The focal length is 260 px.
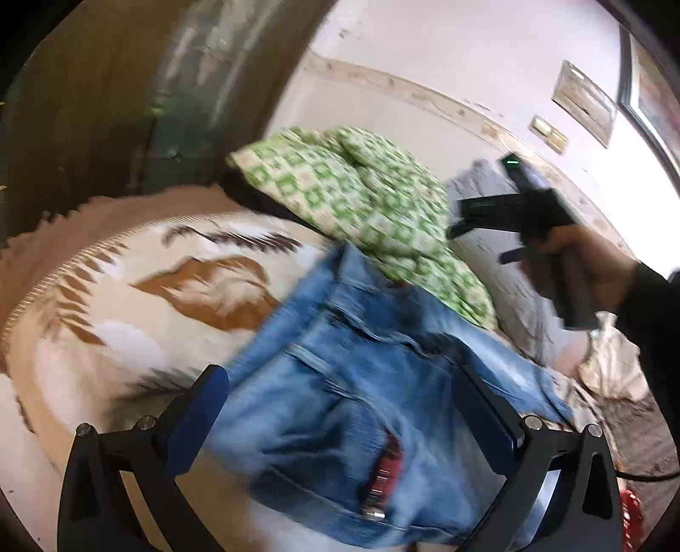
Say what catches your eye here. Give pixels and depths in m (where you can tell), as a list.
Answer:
- jeans (353, 381)
- blanket (127, 297): 0.177 m

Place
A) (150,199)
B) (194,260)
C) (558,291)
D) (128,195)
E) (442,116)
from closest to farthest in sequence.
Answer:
(558,291) → (194,260) → (150,199) → (128,195) → (442,116)

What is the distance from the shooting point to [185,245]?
27.0 cm

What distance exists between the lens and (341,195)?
1.588ft

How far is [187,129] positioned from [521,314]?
3.537 feet

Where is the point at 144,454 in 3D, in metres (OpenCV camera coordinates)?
(-0.054, 0.045, 0.046)

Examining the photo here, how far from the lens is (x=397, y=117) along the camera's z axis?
32.00 inches

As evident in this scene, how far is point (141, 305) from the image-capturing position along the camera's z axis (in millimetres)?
180

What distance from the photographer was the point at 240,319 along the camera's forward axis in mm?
225

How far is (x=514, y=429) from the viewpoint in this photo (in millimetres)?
60

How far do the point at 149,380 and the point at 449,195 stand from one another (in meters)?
0.724

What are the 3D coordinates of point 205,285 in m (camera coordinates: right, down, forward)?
(-0.131, -0.006, 0.234)

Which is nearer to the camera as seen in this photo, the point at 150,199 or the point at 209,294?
the point at 209,294

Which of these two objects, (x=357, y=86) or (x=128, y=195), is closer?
(x=128, y=195)

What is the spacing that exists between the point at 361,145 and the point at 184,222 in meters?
0.458

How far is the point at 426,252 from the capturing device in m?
0.494

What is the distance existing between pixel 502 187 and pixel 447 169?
0.258m

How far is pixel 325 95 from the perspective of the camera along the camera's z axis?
0.865m
